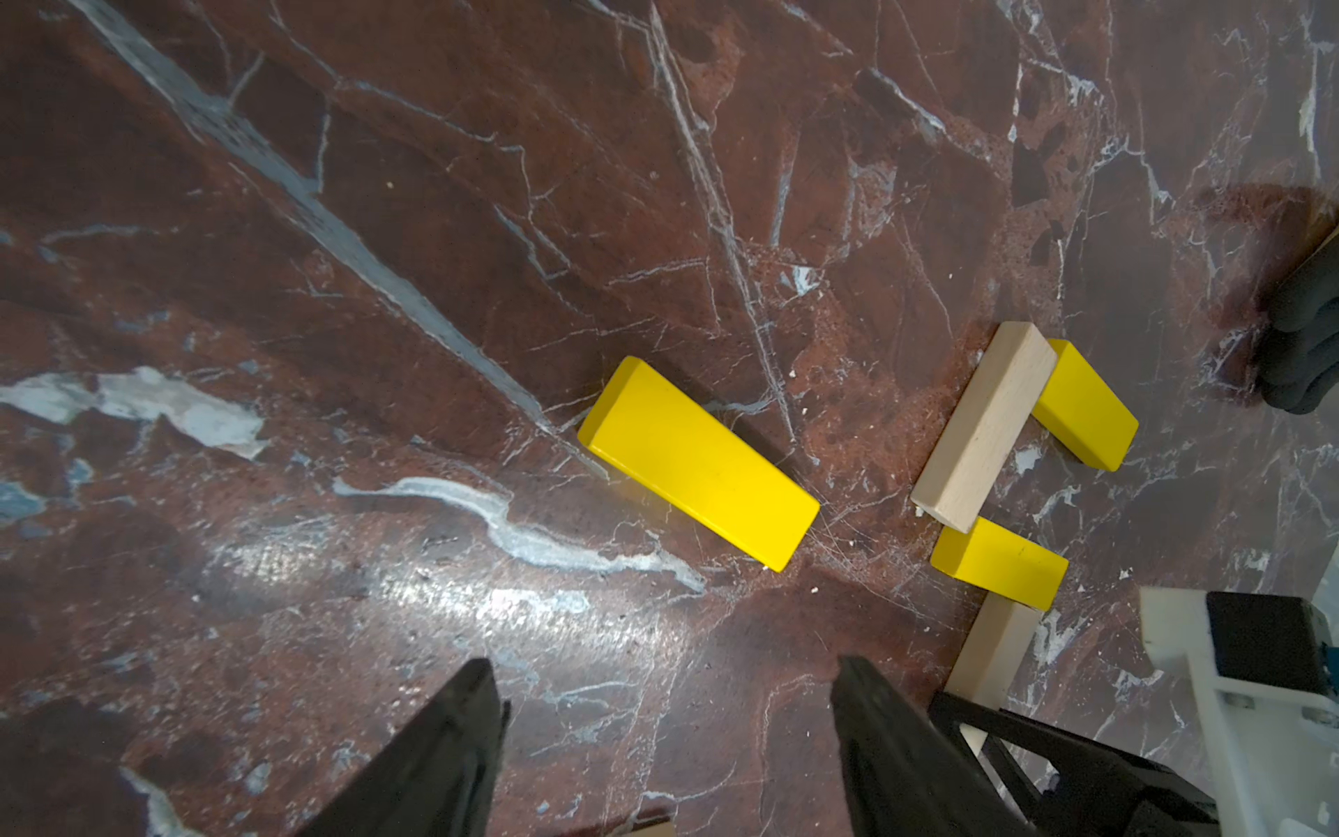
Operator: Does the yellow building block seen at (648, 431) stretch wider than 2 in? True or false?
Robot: False
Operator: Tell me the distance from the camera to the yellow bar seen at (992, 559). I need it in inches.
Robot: 9.0 in
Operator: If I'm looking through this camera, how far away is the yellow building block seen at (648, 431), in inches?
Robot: 5.7 in
